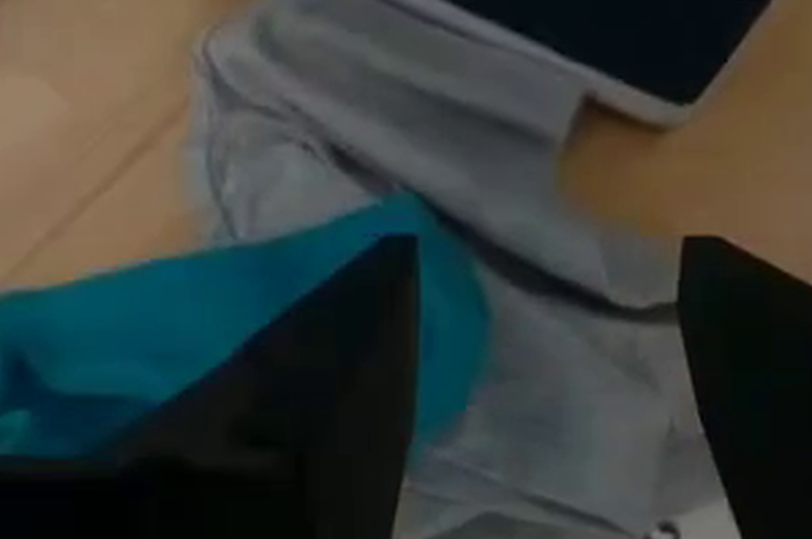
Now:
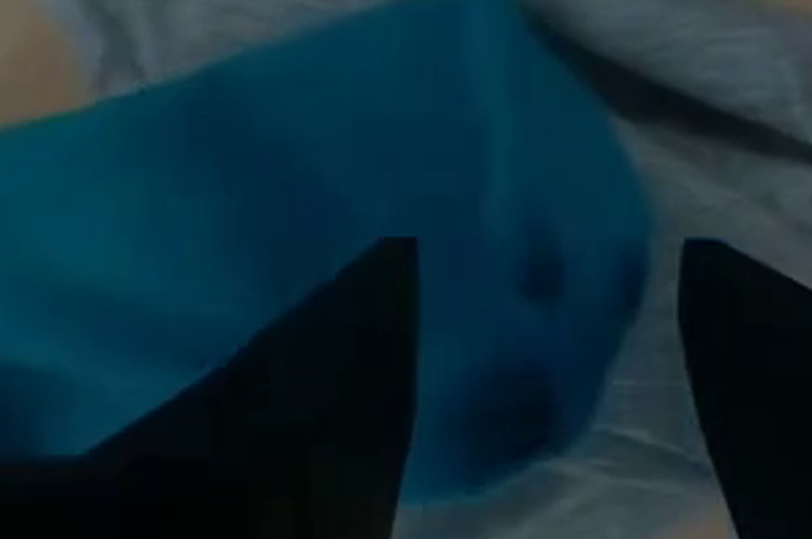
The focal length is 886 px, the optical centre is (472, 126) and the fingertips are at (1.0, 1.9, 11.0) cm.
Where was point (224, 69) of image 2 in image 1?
[282, 237]
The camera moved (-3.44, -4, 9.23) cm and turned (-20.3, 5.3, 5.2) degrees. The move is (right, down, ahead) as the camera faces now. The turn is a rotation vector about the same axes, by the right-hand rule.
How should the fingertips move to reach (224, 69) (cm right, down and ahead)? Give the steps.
Match in image 1: (282, 237)
Lens distortion: small
Corrected for the turn = (282, 237) rotated by (20.3, -5.3, -5.2) degrees = (187, -60)
Shift in y = -60 − 69 = -129 px
Pixels from centre = -60 − 126 = -186 px
Depth = (focal length × move down − pixels from centre × move ahead) / shift = (886 × (-4) − (-186) × 9.23) / (-129) = (-3544 − (-1716.78)) / (-129) = -1827.22 / (-129) = 14.2 cm
Right of the camera = (x − centre x) × depth / focal length = (224 − 472) × 14.2 / 886 = -4.0 cm
Down from the camera = (y − centre y) × depth / focal length = (69 − 126) × 14.2 / 886 = -0.9 cm
Offset = (right, down, depth) − fingertips = (-4.0, -0.9, 14.2) − (1.0, 1.9, 11.0) = (-5.0, -2.8, 3.2) cm
Would the fingertips close on that exact spot? no
